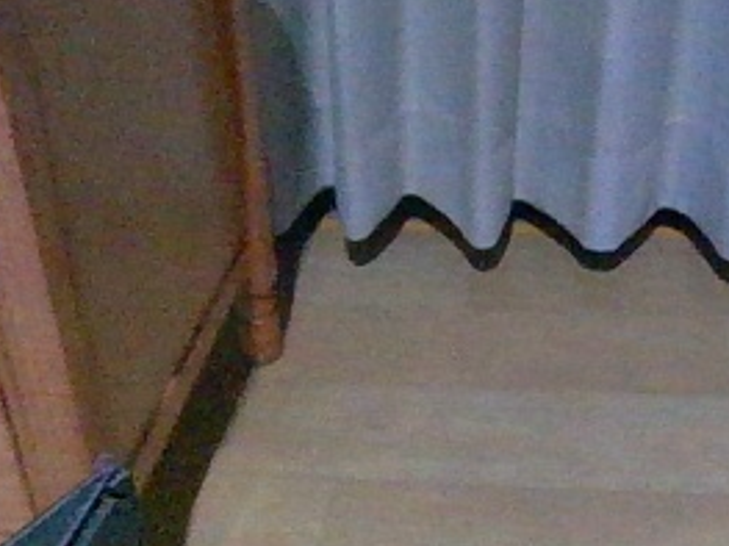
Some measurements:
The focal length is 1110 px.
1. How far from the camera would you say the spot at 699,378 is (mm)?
969 mm
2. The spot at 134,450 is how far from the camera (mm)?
645 mm
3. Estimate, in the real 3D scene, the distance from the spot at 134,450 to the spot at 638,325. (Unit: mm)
560 mm
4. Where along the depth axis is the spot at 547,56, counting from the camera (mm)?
1032 mm
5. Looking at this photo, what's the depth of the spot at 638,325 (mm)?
1041 mm
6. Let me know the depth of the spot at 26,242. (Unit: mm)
528 mm
